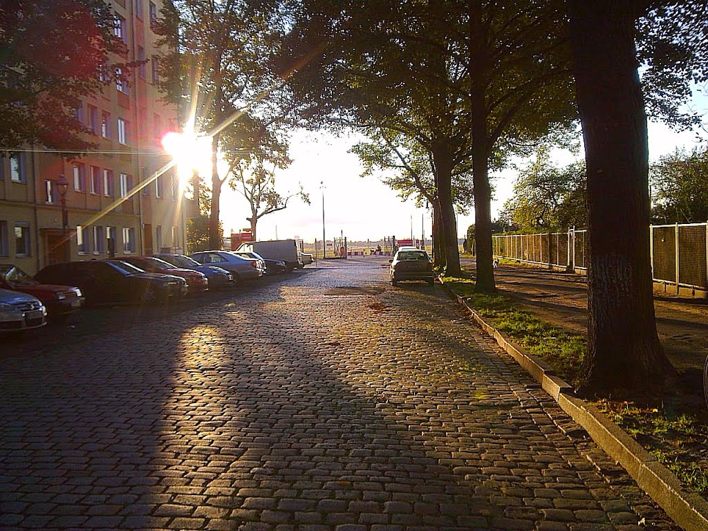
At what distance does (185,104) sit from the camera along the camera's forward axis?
1441 inches

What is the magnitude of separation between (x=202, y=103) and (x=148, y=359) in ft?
91.8

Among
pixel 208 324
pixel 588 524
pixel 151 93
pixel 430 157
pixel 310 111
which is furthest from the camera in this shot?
pixel 151 93

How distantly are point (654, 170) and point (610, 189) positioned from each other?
122ft

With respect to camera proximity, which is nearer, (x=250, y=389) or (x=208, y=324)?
(x=250, y=389)

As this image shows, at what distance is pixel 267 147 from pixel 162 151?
1042 centimetres

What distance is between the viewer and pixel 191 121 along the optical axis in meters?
37.1

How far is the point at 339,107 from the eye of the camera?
19781mm

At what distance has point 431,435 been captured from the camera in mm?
6180

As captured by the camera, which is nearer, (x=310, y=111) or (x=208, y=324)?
(x=208, y=324)

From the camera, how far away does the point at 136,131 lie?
43.1 metres

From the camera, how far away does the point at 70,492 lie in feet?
15.5

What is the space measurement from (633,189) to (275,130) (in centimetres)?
3051

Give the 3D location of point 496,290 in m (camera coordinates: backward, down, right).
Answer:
(-21.41, 0.76, 4.40)

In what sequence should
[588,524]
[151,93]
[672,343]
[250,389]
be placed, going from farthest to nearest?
1. [151,93]
2. [672,343]
3. [250,389]
4. [588,524]

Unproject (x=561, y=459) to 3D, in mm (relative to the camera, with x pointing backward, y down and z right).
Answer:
(-5516, 1539, 1643)

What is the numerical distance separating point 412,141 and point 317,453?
3320 centimetres

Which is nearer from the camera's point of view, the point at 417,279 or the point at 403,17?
the point at 403,17

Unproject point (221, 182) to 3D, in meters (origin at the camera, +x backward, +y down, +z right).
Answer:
(-42.53, -5.10, -8.10)

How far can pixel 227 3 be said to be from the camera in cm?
3139

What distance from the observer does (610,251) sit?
23.1ft

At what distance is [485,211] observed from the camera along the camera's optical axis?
20734 millimetres

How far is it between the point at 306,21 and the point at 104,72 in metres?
8.66
